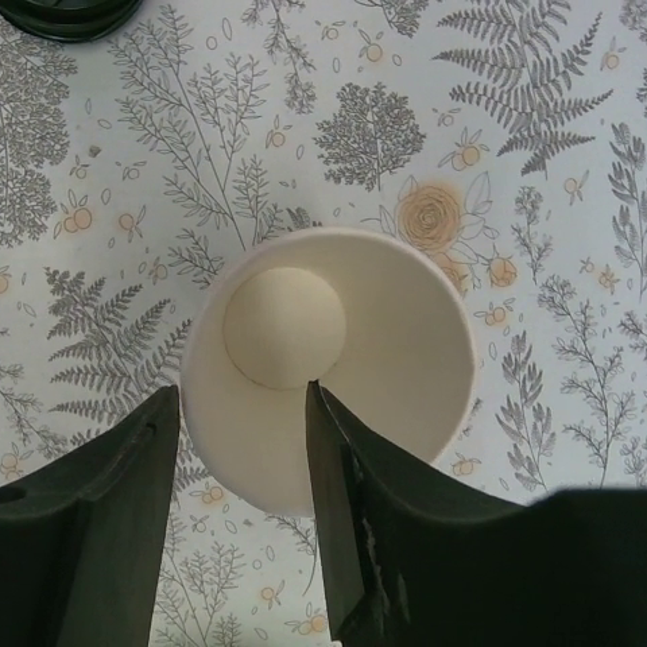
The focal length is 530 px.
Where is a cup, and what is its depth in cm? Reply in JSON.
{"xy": [341, 306], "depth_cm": 24.9}
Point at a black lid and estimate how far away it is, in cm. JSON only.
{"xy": [68, 20], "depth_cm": 25.4}
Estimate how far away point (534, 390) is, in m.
0.34
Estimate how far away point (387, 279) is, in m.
0.18
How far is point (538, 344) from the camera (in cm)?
33.2
